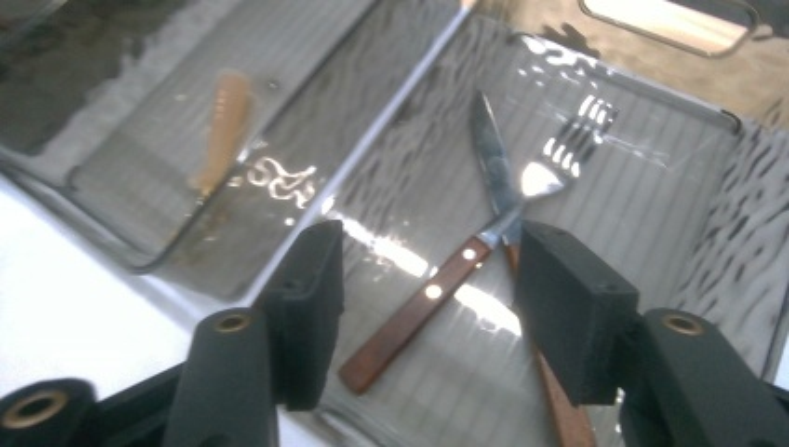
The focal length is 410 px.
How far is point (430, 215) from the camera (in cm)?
23.1
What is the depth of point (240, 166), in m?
0.166
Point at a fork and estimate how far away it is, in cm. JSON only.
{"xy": [551, 172], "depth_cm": 23.7}
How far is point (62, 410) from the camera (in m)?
0.051
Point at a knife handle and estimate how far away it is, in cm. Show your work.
Location: (371, 358)
Edges: (346, 385), (486, 244)
Apparent span = √((486 − 346)² + (385 − 244)²) = 199 px
Physical span ≈ 10.2 cm
Distance from the camera = focal length × physical span / apparent span = 410 × 10.2 / 199 = 21.0 cm
